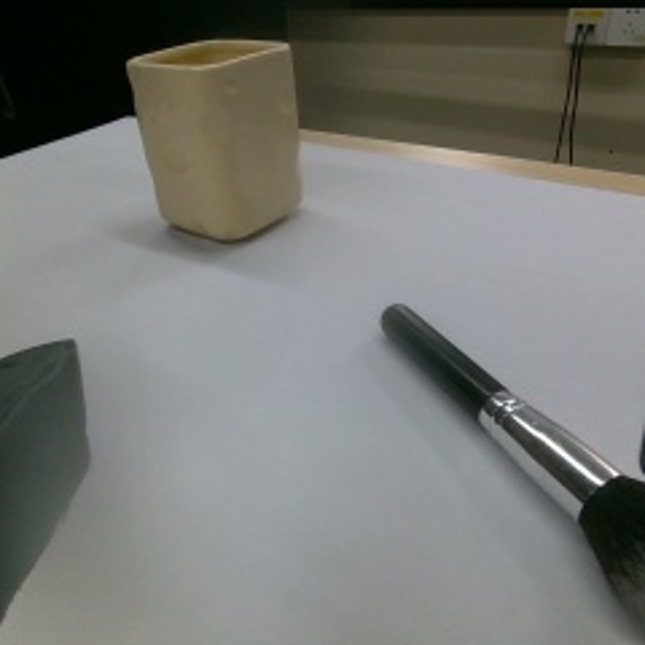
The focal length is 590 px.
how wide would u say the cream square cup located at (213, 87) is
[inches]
3.9 inches
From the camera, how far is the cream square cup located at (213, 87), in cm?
31.8 centimetres
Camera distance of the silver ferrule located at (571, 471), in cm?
18.2 centimetres
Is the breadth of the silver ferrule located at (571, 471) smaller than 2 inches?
Yes
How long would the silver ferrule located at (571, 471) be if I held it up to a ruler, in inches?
1.9 inches
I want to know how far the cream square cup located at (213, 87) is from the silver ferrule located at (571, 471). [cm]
25.9 centimetres
